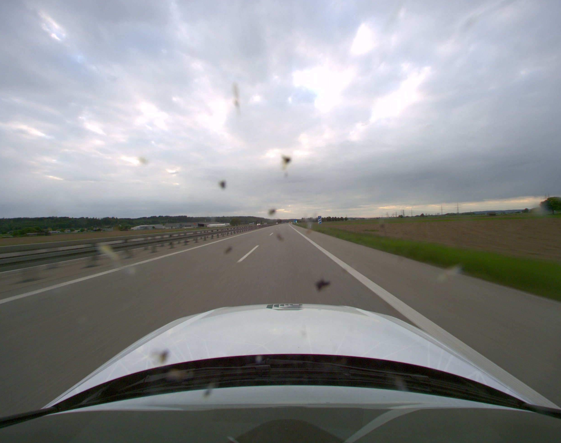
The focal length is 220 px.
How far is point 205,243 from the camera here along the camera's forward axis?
17.0 meters

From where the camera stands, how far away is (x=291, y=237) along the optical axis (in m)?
23.0

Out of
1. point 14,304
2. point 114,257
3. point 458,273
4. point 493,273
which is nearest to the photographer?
point 14,304

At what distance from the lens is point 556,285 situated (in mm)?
4309

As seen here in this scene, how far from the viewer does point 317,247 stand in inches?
521

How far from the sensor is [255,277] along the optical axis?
20.5 ft

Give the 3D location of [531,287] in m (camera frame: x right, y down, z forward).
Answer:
(5.29, 1.36, 4.61)

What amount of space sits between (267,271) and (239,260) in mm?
2346

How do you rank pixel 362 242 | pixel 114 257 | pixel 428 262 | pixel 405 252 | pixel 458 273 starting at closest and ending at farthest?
pixel 458 273, pixel 428 262, pixel 405 252, pixel 114 257, pixel 362 242

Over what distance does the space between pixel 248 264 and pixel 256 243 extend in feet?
26.6

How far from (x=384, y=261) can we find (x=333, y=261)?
1.95 metres

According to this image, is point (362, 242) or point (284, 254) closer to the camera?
point (284, 254)

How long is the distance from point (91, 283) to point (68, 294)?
0.94 meters

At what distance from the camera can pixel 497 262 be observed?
18.4 ft

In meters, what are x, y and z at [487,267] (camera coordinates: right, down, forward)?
(5.47, 1.20, 5.79)

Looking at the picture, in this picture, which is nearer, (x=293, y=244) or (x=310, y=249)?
(x=310, y=249)

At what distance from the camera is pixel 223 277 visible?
20.6ft

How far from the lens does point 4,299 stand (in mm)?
4624

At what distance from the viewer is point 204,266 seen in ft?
25.7

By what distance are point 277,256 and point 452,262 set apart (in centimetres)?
642

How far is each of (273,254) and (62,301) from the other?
298 inches

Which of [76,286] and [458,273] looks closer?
[76,286]

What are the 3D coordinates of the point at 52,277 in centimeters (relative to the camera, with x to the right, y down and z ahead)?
(-705, 171, 684)
